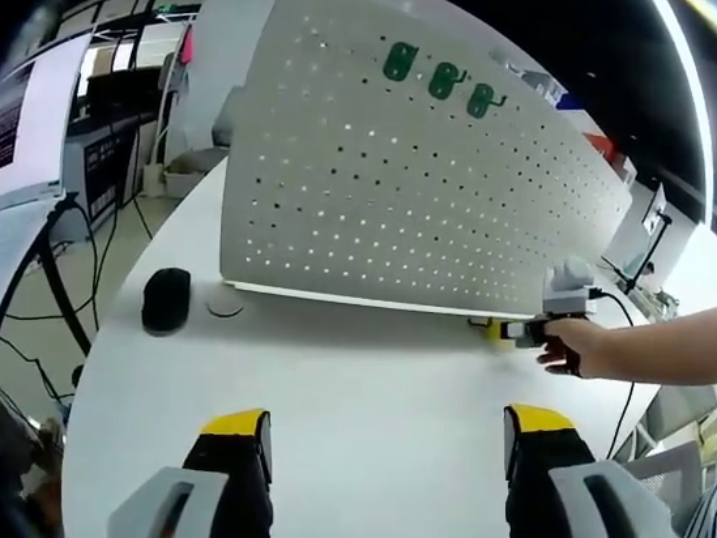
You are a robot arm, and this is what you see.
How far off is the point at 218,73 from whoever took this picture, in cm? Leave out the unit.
172.5
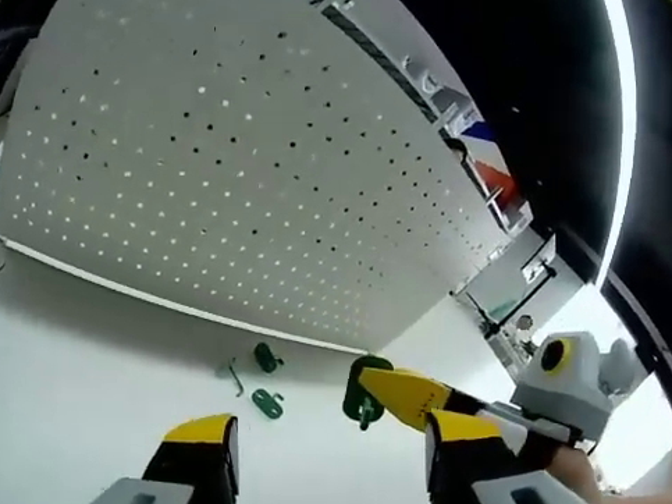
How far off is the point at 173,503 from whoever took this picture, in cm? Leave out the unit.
4.2
